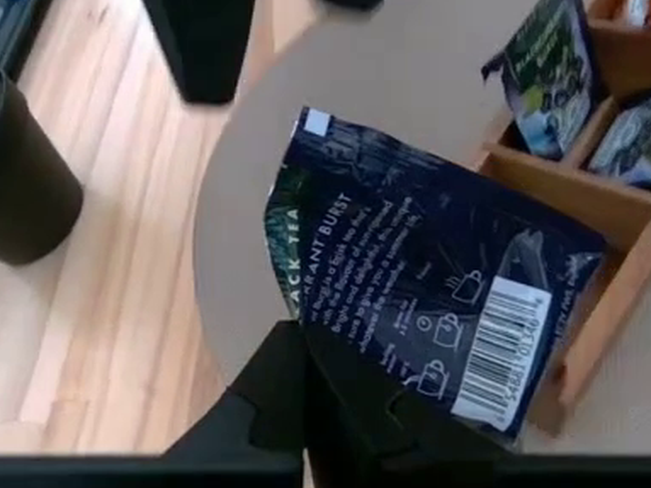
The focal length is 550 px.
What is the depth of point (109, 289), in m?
0.346
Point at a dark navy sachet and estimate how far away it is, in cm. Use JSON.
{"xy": [418, 312], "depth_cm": 11.0}
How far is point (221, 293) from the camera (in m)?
0.309
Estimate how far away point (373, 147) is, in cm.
10.3
